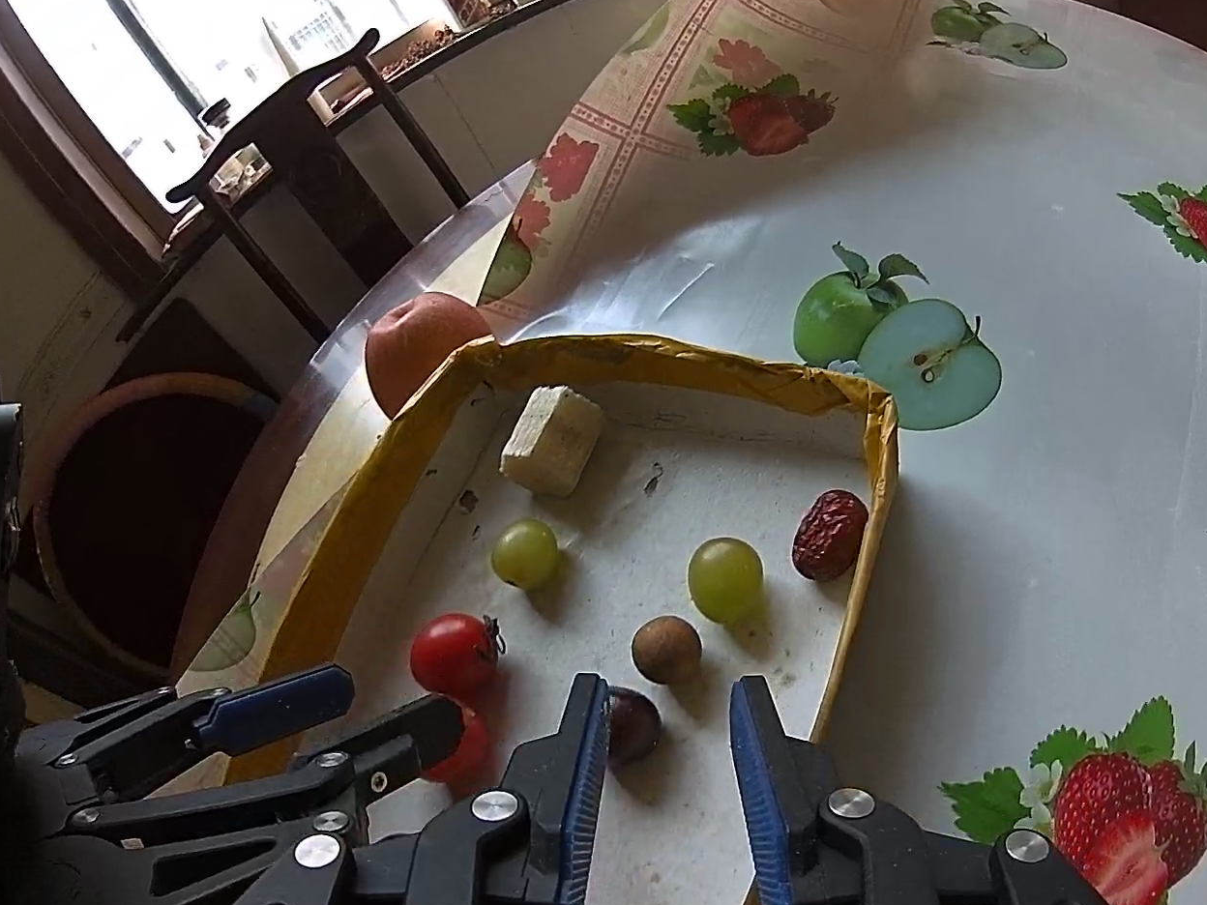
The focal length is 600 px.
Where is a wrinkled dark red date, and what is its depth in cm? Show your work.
Position in the image: (826, 547)
Edges: (816, 580), (842, 490)
Size in the image = sqrt((842 - 816)**2 + (580 - 490)**2) = 94 px
Physical size ~ 2.9 cm
Distance = focal length * physical size / size in the image = 600 * 2.9 / 94 = 18.5 cm
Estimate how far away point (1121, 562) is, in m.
0.153
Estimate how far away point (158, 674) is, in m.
1.079
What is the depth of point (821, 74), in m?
0.264
